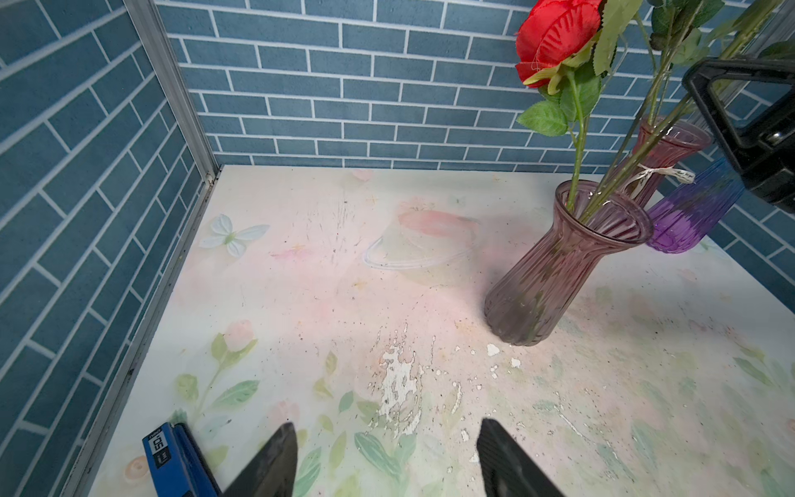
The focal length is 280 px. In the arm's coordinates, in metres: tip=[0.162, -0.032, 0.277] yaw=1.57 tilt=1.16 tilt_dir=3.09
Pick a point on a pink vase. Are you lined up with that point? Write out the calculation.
Pink vase: pixel (528, 299)
Going straight down, the gripper lands at: (352, 493)
Error right in the image ≈ 0.221 m
Error up in the image ≈ 0.190 m
Image right, in the arm's axes = (cos(yaw), sin(yaw)) = (cos(1.57), sin(1.57)) = (0.001, 1.000)
Image up, in the arm's axes = (-sin(yaw), cos(yaw)) = (-1.000, 0.001)
Move = error right × image right + error up × image up = 0.221 × (0.001, 1.000) + 0.190 × (-1.000, 0.001) = (-0.190, 0.221) m
New position = tip + move = (0.162, -0.032) + (-0.190, 0.221) = (-0.028, 0.189) m
Length of the move = √((-0.190)² + 0.221²) = 0.291 m
Lined up (within 0.02 m)? 0.291 ≥ 0.02, so no
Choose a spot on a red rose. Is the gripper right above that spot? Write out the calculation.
Red rose: pixel (561, 25)
Going straight down, the gripper lands at: (352, 493)
Error right in the image ≈ 0.157 m
Error up in the image ≈ 0.300 m
Image right, in the arm's axes = (cos(yaw), sin(yaw)) = (cos(1.57), sin(1.57)) = (0.001, 1.000)
Image up, in the arm's axes = (-sin(yaw), cos(yaw)) = (-1.000, 0.001)
Move = error right × image right + error up × image up = 0.157 × (0.001, 1.000) + 0.300 × (-1.000, 0.001) = (-0.300, 0.157) m
New position = tip + move = (0.162, -0.032) + (-0.300, 0.157) = (-0.138, 0.125) m
Length of the move = √((-0.300)² + 0.157²) = 0.339 m
Lined up (within 0.02 m)? 0.339 ≥ 0.02, so no
